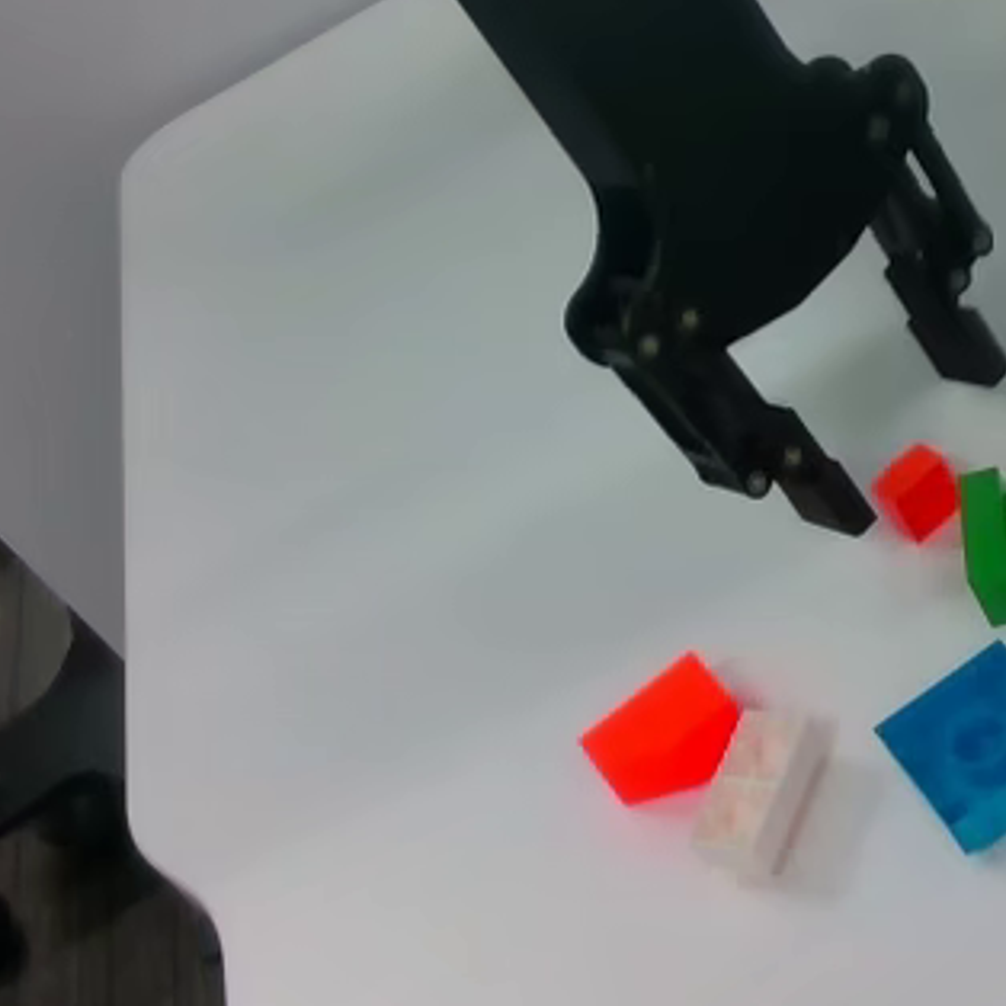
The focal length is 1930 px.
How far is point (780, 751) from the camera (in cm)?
40.0
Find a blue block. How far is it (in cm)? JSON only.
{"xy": [988, 748], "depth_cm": 37.7}
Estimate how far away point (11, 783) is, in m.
1.503
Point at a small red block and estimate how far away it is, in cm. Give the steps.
Pixel: (661, 741)
Endpoints: (613, 784), (728, 692)
Apparent span = sqrt((728 - 613)^2 + (784 - 692)^2) = 147 px
Real span: about 3.1 cm
Depth = focal length * real span / apparent span = 1930 * 3.1 / 147 = 40.7 cm
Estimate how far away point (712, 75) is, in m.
0.361
